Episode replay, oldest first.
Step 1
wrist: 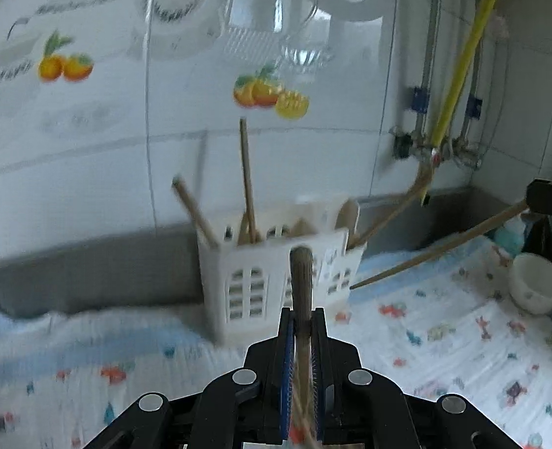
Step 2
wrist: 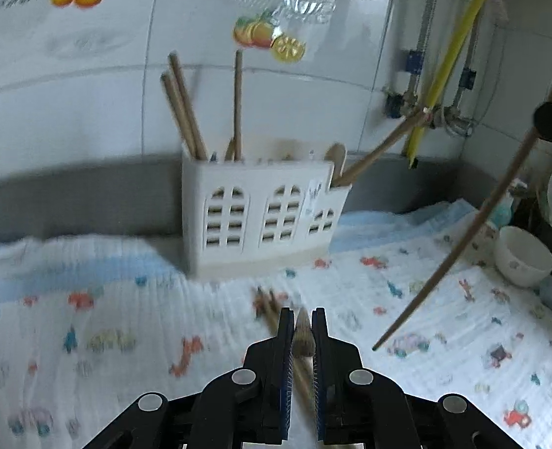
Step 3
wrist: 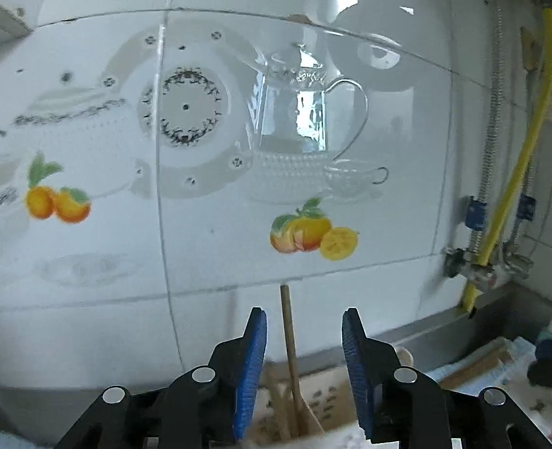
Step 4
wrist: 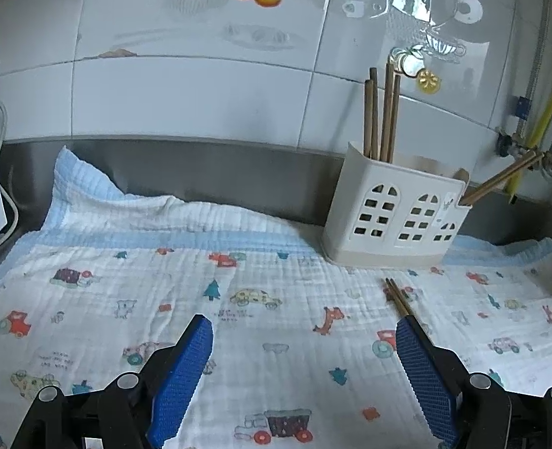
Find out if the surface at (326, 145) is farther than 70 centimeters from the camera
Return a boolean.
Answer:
false
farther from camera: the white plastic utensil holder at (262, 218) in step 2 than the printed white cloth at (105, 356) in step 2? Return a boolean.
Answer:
true
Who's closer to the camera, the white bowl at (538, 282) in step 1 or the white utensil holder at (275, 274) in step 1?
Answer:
white utensil holder
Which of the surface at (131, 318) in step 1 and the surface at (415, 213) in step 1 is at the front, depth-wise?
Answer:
surface at (131, 318) in step 1
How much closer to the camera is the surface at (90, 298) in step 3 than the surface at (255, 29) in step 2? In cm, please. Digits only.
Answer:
8.0
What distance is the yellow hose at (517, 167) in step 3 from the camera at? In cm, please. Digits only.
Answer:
32.5
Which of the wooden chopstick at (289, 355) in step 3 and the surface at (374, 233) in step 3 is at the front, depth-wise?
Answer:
wooden chopstick at (289, 355) in step 3
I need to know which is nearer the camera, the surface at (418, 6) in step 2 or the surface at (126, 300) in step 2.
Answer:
surface at (126, 300) in step 2
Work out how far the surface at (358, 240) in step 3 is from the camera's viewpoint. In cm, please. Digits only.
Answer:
32.1
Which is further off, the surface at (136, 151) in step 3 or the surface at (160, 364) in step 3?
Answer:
surface at (160, 364) in step 3
